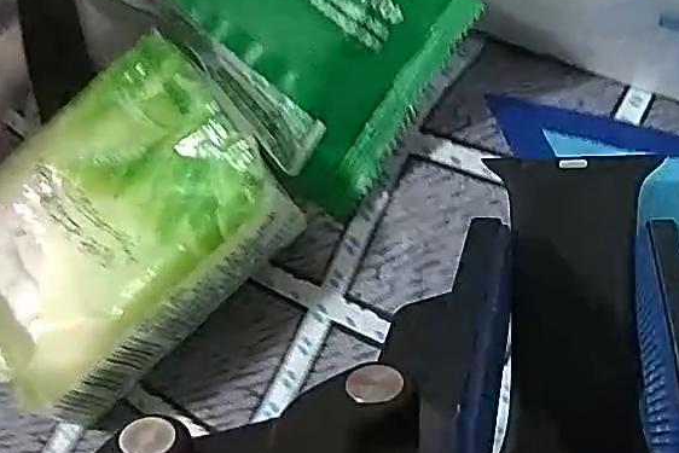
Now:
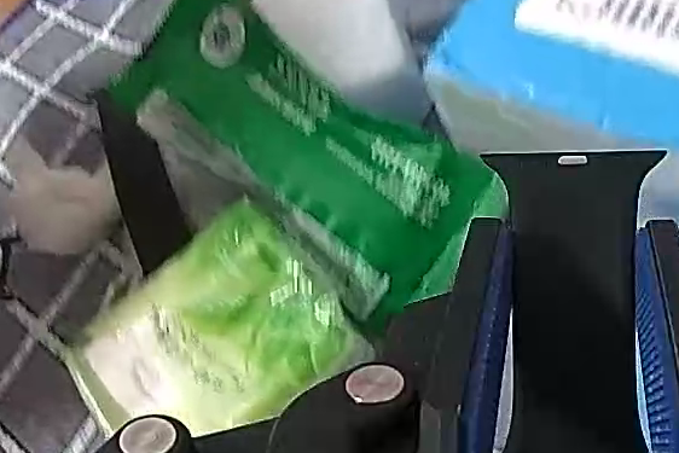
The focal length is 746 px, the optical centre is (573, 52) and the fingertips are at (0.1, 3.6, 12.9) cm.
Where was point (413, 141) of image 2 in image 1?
out of view
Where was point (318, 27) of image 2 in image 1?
out of view
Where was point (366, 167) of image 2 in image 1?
out of view
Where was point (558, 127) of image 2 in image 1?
out of view
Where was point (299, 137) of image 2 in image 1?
out of view
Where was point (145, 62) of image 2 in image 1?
out of view
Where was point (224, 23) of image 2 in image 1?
out of view
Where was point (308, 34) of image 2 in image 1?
out of view
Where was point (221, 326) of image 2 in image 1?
[116, 184]
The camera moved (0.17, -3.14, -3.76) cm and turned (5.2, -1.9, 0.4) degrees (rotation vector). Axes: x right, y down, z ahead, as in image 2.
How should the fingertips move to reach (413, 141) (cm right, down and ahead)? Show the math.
Match in image 1: out of view, so can't triangulate
Estimated depth ~ 19.6 cm
Right of the camera = (x - centre x) * depth / focal length = (413 - 573) * 19.6 / 746 = -4.2 cm
Down from the camera = (y - centre y) * depth / focal length = (141 - 52) * 19.6 / 746 = 2.3 cm
From the fingertips = (right, down, depth) - fingertips = (-4.2, 2.3, 19.6) - (0.1, 3.6, 12.9) = (-4.3, -1.3, 6.7) cm
Between the fingers? no
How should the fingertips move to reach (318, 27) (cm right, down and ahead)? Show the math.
Match in image 1: out of view, so can't triangulate
Estimated depth ~ 21.8 cm
Right of the camera ~ -7.8 cm
Down from the camera ~ -0.8 cm
From the fingertips = (right, down, depth) - fingertips = (-7.8, -0.8, 21.8) - (0.1, 3.6, 12.9) = (-7.9, -4.4, 8.9) cm
Between the fingers? no
